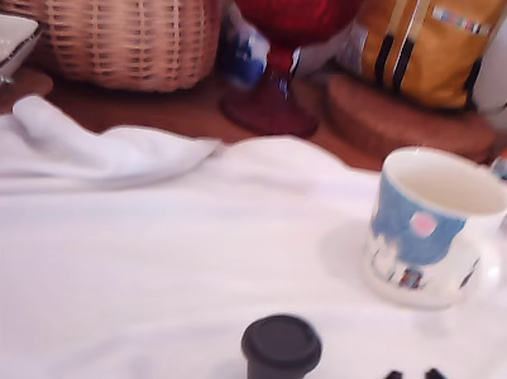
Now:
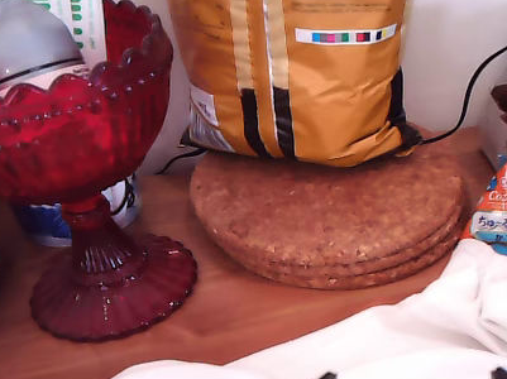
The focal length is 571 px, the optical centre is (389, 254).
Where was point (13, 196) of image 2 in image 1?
[264, 25]
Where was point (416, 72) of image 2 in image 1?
[489, 75]
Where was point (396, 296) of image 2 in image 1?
hidden
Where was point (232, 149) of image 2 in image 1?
[360, 73]
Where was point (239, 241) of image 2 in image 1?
[352, 114]
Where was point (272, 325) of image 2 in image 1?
[358, 162]
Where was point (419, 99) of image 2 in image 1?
[484, 94]
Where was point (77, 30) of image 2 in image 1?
out of view
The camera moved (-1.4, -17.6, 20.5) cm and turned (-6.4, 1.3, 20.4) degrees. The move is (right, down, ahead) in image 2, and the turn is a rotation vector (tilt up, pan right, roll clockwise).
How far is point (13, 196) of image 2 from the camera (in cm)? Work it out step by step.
Same point in image 1: (264, 25)
Lens distortion: small
With the camera's turn undone = (264, 25) rotated by (6.4, -1.3, -20.4) degrees = (156, 12)
Shift in y = 12 - 196 = -184 px
Pixels from centre = 12 - 254 = -242 px
Depth = (focal length · move down - pixels from centre · move ahead) / shift = (571 · (-17.6) - (-242) · 20.5) / (-184) = (-10049.6 - (-4961)) / (-184) = -5088.6 / (-184) = 27.7 cm
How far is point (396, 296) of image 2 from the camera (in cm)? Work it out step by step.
Same point in image 1: hidden, so can't triangulate
Depth by eye ≈ 36.7 cm
